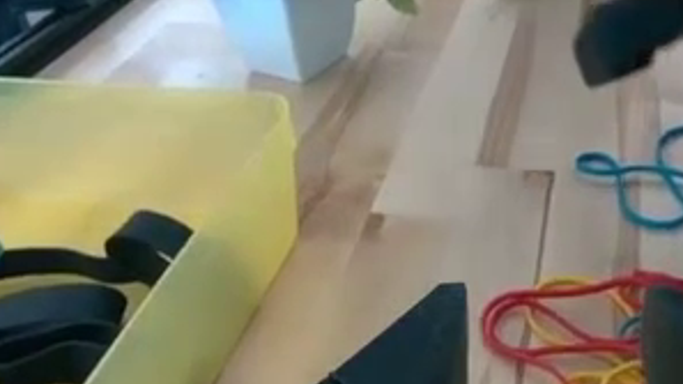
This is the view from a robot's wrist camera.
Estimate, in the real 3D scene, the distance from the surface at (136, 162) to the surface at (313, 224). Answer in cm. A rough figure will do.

9 cm.

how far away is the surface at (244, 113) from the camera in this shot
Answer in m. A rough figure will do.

0.35 m.

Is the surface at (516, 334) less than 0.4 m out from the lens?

Yes.

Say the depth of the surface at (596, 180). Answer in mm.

360 mm.

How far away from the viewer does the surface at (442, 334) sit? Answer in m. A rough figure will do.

0.09 m.

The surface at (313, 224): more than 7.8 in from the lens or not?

Yes.

